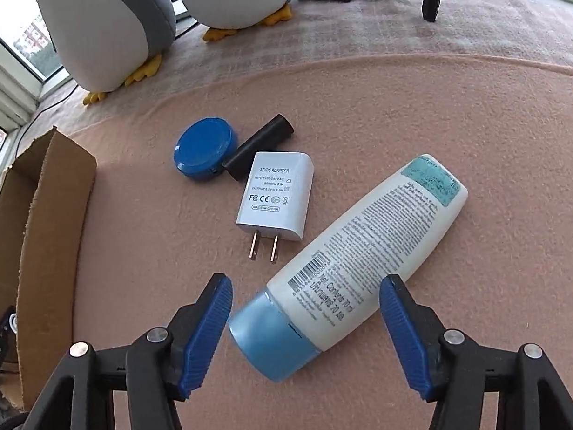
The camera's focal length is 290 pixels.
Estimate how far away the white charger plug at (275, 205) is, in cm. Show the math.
Physical span ≈ 3.7 cm
Edge pixels: (241, 200), (307, 211)
Apparent span = √((307 - 241)² + (211 - 200)²) = 67 px
Depth = focal length × physical span / apparent span = 290 × 3.7 / 67 = 16.0 cm
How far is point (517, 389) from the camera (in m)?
0.05
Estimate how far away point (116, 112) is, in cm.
27.8
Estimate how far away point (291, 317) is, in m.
0.12
